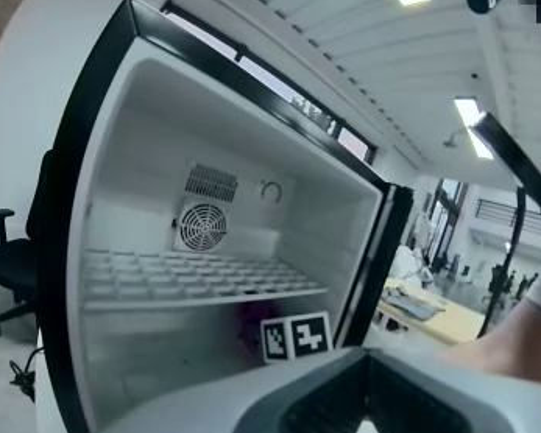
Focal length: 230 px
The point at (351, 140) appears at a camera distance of 121 inches.
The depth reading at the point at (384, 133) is 112 inches.
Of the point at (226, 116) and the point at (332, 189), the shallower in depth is the point at (226, 116).
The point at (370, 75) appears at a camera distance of 83 inches.
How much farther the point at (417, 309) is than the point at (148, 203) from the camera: 27 inches.
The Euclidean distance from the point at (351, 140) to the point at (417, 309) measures 103 inches.
